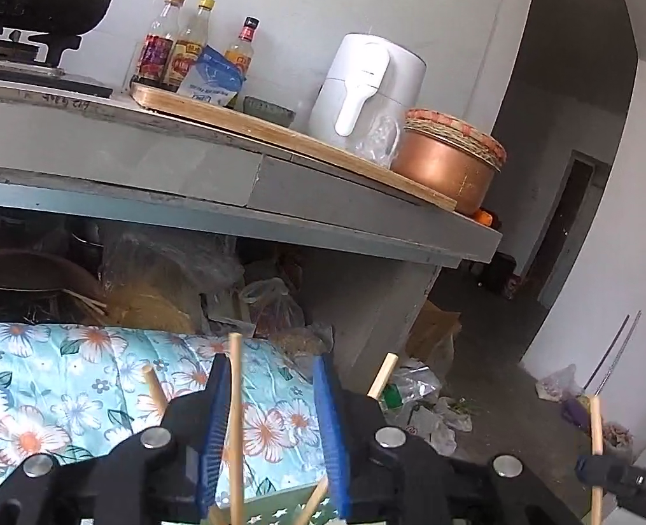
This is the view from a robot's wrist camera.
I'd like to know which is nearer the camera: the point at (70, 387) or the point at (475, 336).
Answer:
The point at (70, 387)
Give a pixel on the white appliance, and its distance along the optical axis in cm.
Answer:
(367, 94), 77.9 cm
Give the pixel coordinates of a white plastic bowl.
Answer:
I don't see any white plastic bowl in this image.
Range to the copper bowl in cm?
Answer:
66.2 cm
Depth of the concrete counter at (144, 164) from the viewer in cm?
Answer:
30.8 cm
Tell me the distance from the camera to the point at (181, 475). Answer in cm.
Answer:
6.8 cm
